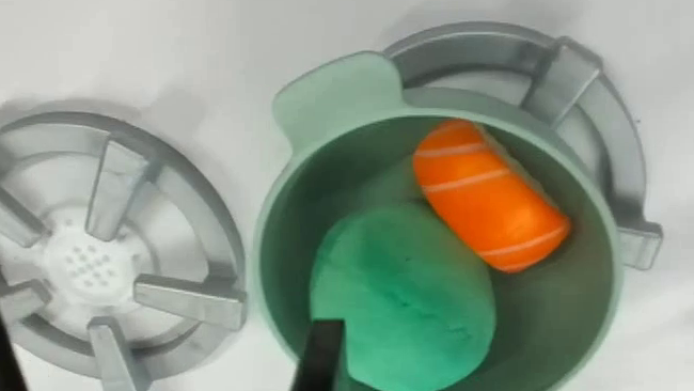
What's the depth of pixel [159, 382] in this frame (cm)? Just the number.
38.1
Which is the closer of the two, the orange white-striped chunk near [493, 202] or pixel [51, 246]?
orange white-striped chunk near [493, 202]
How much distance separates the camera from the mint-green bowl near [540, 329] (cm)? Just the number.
27.4
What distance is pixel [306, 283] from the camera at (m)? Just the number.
0.279
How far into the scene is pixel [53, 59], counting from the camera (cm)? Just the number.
32.5
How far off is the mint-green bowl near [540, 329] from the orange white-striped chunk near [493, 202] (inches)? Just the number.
2.3
